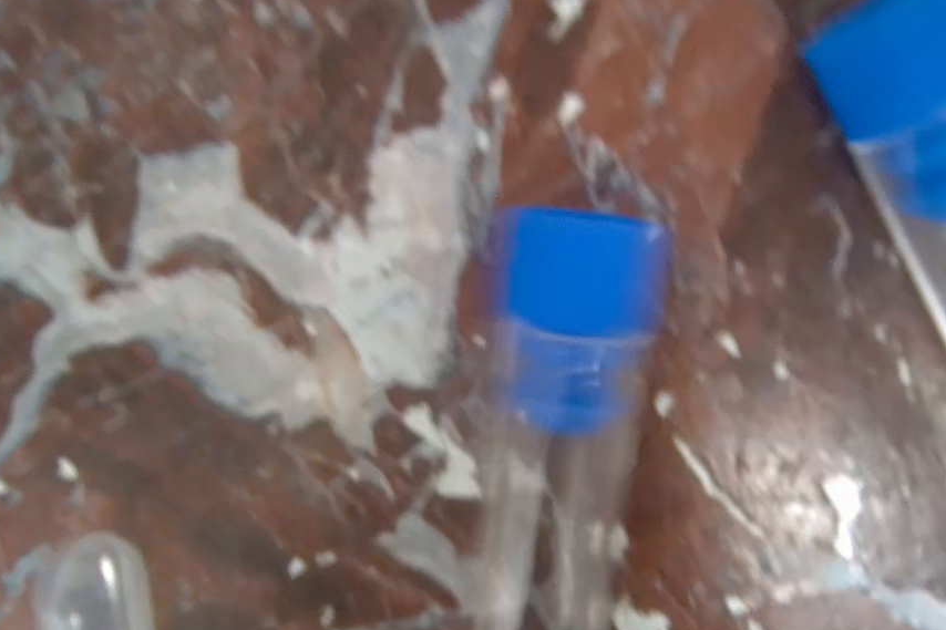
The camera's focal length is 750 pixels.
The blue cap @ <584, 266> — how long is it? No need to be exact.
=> 1 inch.
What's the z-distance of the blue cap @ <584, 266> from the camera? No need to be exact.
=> 3 inches.
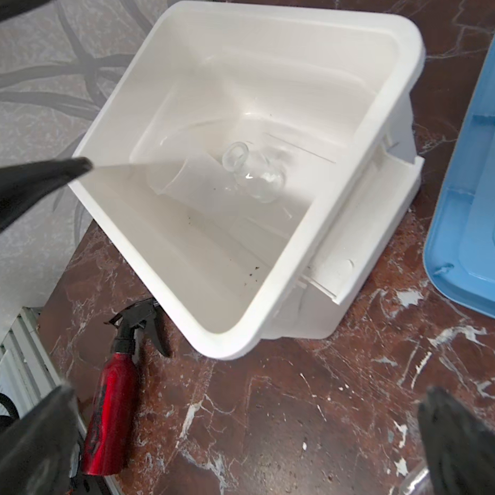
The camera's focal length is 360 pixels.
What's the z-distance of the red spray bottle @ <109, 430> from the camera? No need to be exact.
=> 16 inches.
